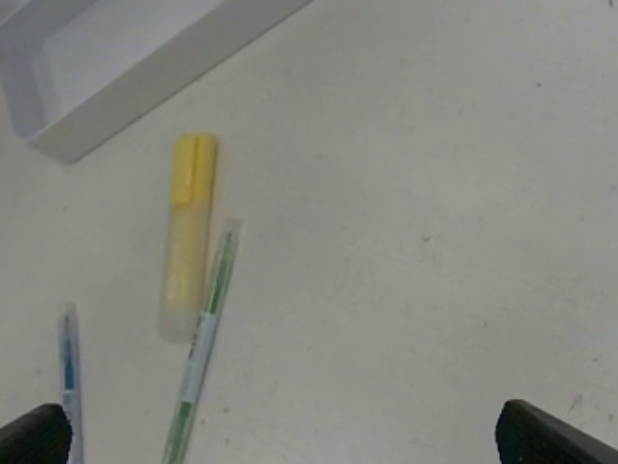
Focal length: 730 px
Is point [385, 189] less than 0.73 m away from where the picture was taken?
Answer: yes
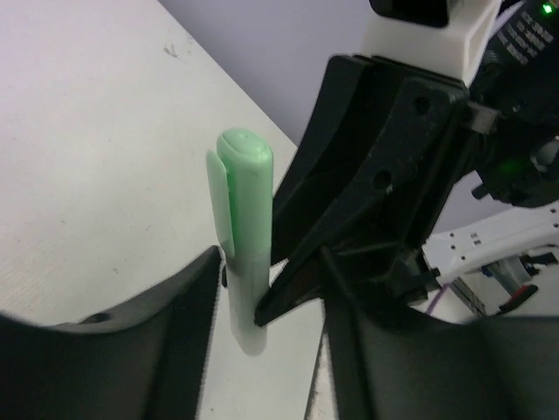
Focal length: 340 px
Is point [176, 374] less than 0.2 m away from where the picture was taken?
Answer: yes
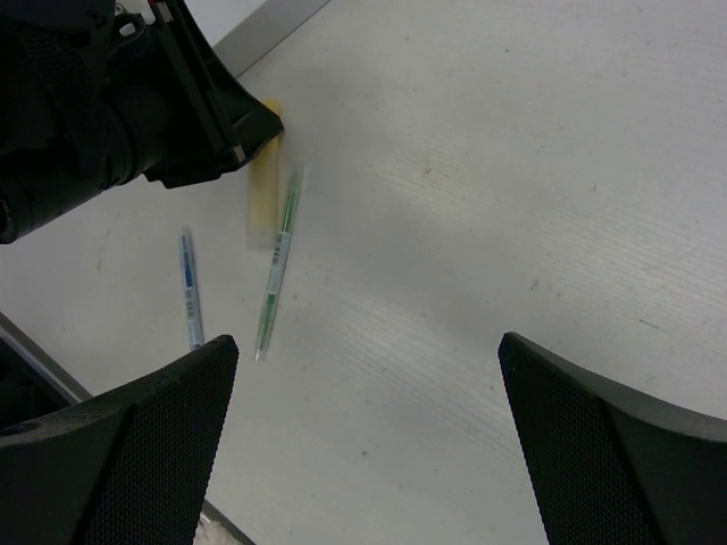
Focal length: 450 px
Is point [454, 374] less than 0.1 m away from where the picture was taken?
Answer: no
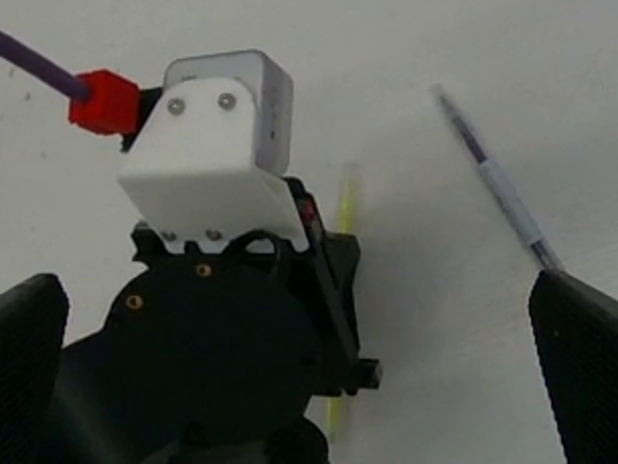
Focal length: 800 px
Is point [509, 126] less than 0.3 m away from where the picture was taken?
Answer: no
